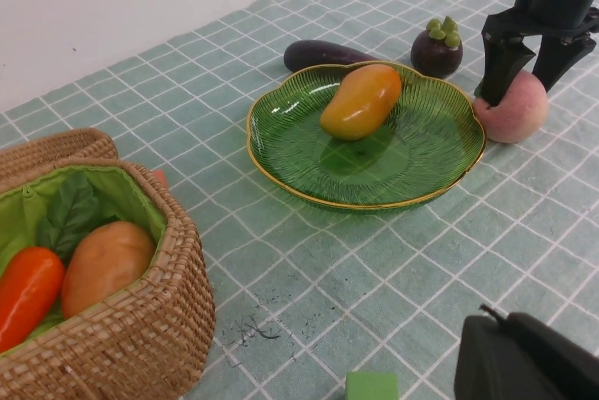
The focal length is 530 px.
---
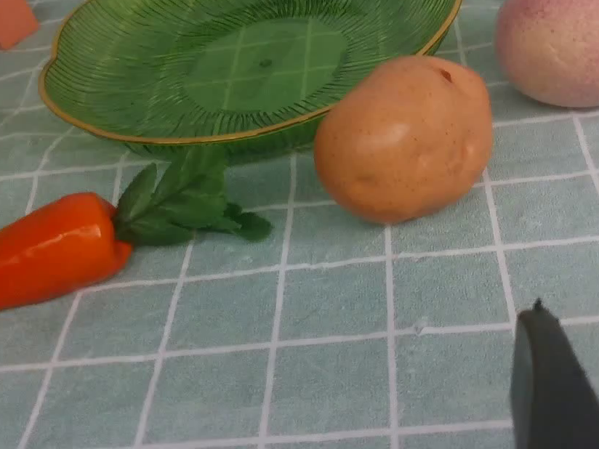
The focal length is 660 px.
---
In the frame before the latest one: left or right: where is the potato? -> left
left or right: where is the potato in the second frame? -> right
